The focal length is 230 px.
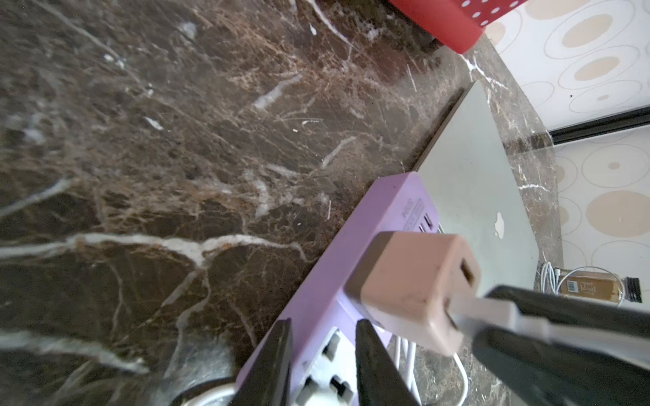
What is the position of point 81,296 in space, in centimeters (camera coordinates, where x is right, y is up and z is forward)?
(-9.0, -3.3, 8.5)

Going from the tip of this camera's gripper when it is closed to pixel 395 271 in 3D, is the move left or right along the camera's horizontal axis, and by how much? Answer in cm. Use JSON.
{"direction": "right", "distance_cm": 3.2}

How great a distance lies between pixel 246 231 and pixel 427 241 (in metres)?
0.089

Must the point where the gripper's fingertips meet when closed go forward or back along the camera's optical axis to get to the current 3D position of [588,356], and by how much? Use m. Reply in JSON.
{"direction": "back", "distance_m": 0.039}

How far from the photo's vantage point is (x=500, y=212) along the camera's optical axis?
0.985 feet

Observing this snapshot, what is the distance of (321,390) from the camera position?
0.098 metres

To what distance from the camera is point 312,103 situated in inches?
6.11

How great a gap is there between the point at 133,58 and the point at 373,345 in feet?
0.484

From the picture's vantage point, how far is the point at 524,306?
0.220ft

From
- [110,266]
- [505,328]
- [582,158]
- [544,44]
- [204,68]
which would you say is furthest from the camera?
[582,158]

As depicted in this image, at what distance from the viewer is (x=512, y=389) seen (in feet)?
0.233

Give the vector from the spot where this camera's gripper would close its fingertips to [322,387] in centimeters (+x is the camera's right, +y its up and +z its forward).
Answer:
(0.0, -2.5, 0.4)

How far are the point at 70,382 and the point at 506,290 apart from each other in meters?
0.153

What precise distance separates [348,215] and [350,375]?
9.0 cm

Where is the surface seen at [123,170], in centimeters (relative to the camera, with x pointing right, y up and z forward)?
(-8.3, 1.3, 9.5)

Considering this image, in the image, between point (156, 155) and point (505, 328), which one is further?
point (156, 155)

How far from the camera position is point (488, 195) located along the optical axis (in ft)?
0.927

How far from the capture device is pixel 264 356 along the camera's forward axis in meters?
0.073

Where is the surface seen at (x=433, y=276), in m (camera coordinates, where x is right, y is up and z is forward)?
(0.042, -0.026, 0.085)

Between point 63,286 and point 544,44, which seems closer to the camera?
point 63,286

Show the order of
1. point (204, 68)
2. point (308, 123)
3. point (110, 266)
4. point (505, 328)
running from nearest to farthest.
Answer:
point (505, 328)
point (110, 266)
point (204, 68)
point (308, 123)

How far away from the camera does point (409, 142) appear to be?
217 millimetres

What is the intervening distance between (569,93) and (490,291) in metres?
0.726

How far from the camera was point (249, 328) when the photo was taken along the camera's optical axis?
0.119m

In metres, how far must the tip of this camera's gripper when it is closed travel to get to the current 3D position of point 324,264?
0.042

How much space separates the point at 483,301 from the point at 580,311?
0.070 feet

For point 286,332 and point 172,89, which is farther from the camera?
point 172,89
